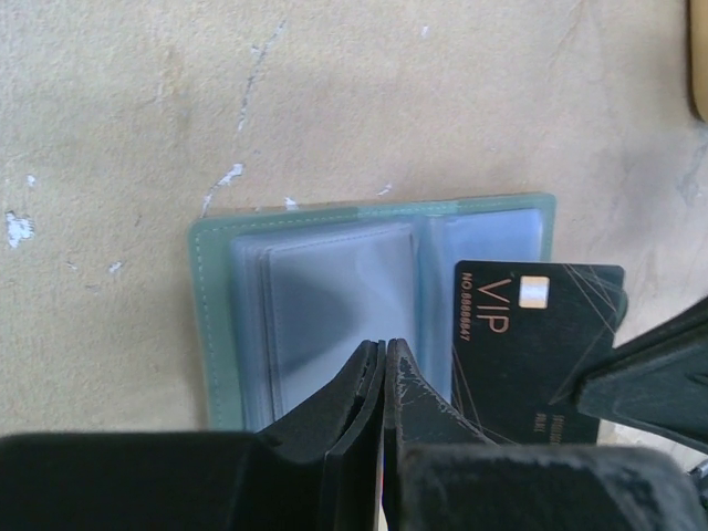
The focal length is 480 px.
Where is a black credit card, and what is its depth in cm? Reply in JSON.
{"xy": [539, 310], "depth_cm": 15.7}
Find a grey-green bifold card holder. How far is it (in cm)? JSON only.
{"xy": [320, 279], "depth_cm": 15.5}
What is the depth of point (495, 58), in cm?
19.2
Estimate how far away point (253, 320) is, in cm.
14.6
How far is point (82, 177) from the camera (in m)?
0.122
